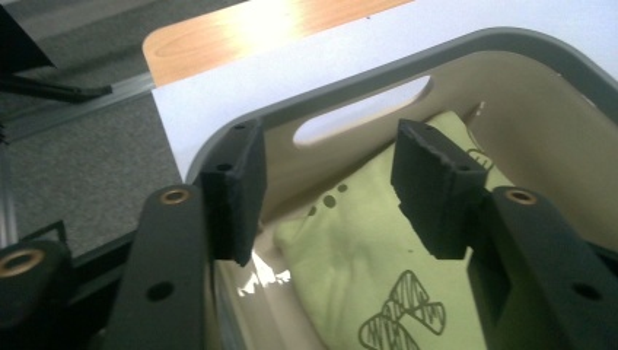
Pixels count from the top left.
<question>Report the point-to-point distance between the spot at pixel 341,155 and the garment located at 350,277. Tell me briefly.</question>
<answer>~68 mm</answer>
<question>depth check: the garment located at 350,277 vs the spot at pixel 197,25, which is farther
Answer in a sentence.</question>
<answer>The spot at pixel 197,25 is the farther one.</answer>
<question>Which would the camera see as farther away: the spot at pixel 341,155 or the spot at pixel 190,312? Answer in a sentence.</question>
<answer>The spot at pixel 341,155 is further away.</answer>
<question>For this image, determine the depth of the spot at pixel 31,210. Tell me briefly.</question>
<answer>921 mm, roughly.</answer>
